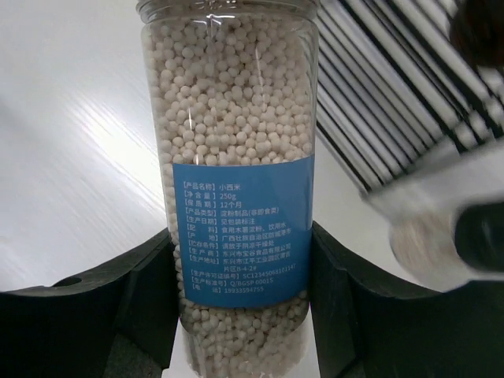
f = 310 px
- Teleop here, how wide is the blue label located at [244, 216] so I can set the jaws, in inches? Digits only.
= 1.8
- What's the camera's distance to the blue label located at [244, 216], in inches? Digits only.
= 3.7
